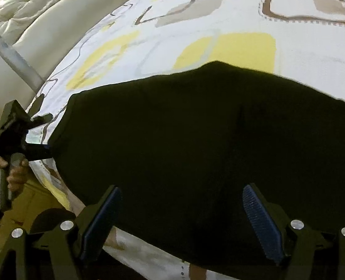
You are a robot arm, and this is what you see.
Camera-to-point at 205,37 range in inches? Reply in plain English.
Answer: That's 13.3 inches.
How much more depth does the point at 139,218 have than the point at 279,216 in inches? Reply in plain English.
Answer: That's about 4.6 inches.
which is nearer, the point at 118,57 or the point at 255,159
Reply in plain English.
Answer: The nearer one is the point at 255,159.
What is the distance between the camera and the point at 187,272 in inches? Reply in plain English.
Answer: The point at 187,272 sits about 6.5 inches away.
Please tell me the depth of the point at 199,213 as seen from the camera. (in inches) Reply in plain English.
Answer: Approximately 6.7 inches.
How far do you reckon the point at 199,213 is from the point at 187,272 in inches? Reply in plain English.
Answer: I'd say 2.8 inches.
